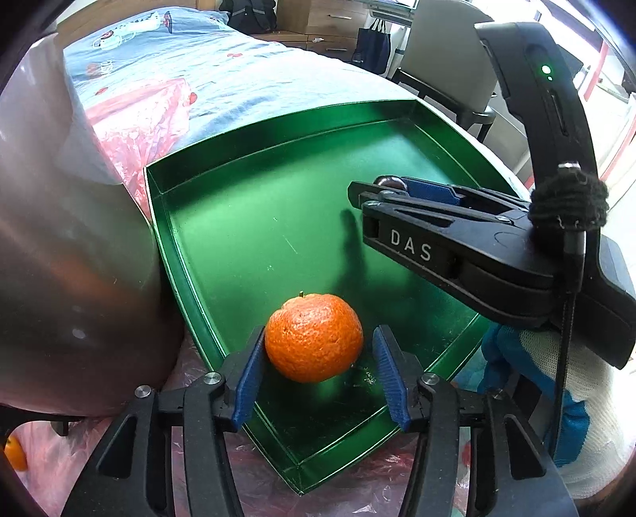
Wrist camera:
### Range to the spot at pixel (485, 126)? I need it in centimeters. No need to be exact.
87 cm

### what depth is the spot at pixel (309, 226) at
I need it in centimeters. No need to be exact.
17 cm

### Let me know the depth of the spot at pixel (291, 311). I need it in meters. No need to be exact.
0.10 m

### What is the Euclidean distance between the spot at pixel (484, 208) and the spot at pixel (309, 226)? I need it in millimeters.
116 mm

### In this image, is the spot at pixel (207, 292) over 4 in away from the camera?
yep

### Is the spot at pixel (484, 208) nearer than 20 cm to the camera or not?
yep

